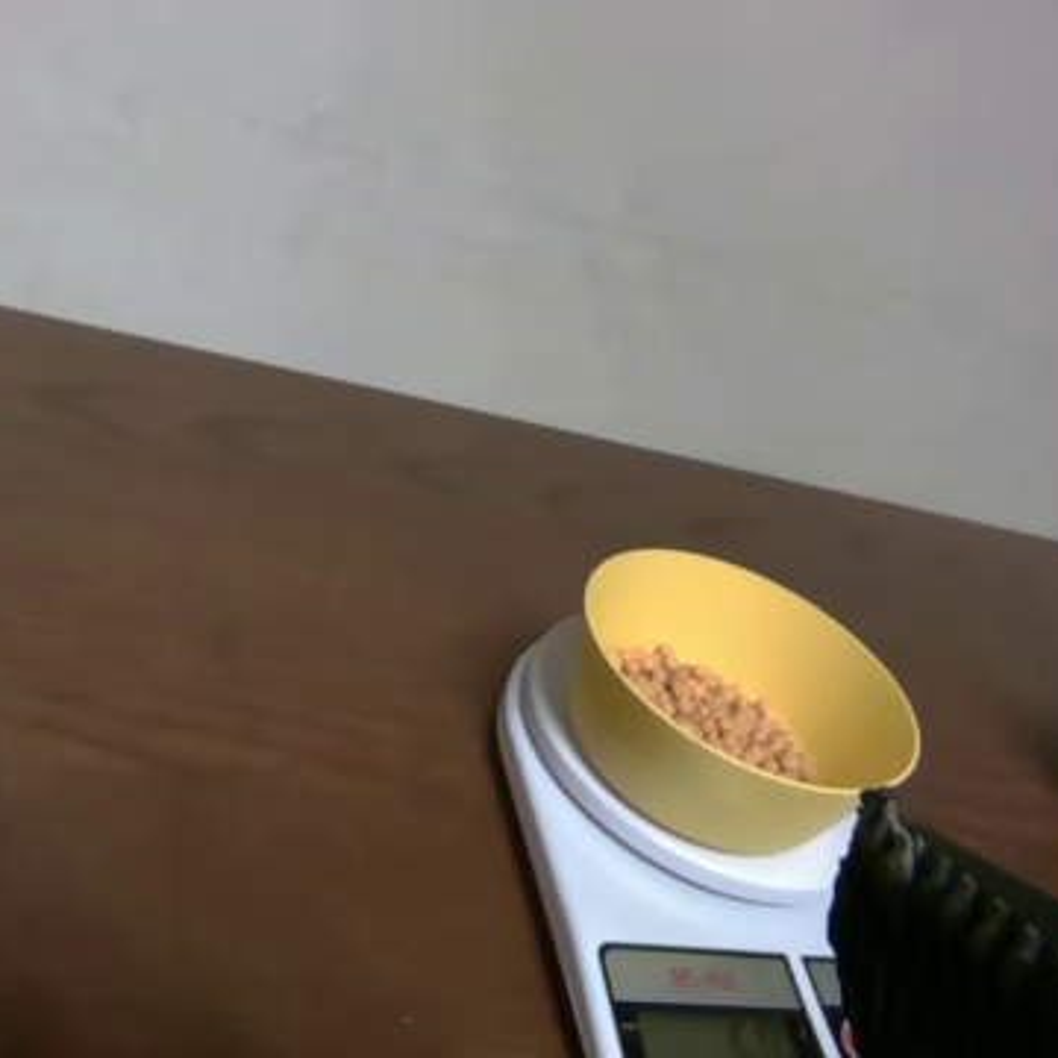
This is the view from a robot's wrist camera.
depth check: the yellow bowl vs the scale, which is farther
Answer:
Probably the yellow bowl.
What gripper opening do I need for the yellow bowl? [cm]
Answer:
The yellow bowl: about 11.2 cm.
